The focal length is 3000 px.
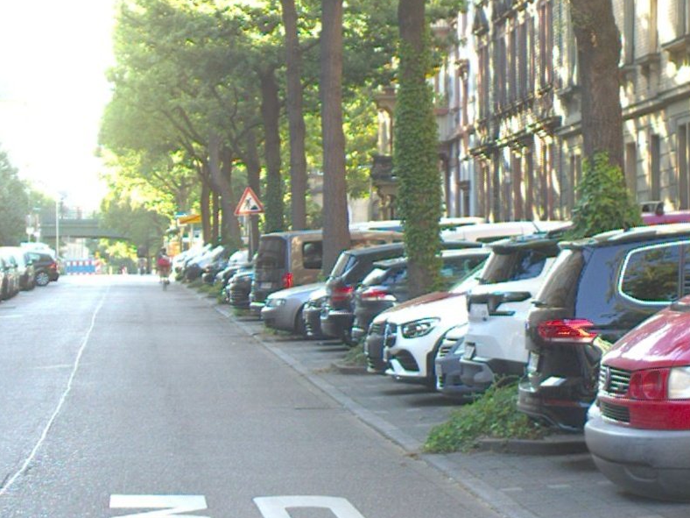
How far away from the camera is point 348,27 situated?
2502 inches

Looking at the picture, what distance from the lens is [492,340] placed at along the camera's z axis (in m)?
25.7

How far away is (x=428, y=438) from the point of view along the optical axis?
25181 mm

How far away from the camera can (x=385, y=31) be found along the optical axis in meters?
62.2

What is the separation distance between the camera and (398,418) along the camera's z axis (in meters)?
28.5

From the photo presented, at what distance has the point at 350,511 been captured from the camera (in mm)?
18526

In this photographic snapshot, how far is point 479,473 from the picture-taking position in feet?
69.5

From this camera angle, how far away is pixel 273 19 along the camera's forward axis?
222ft

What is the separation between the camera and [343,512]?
18260mm
